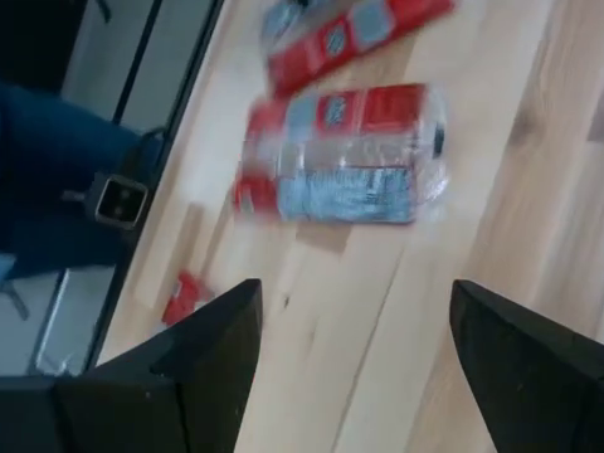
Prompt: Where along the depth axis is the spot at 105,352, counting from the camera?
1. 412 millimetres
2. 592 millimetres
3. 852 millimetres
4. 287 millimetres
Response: 1

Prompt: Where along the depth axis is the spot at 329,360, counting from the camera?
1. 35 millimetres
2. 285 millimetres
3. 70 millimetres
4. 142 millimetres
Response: 2

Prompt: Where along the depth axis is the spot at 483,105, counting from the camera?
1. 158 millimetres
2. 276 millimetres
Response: 2

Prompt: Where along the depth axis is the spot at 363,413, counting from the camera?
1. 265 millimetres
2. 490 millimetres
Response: 1

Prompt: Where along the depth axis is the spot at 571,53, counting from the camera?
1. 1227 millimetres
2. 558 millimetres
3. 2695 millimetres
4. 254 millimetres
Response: 4

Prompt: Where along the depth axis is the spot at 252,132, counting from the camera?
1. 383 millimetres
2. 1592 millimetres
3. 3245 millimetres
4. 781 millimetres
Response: 1

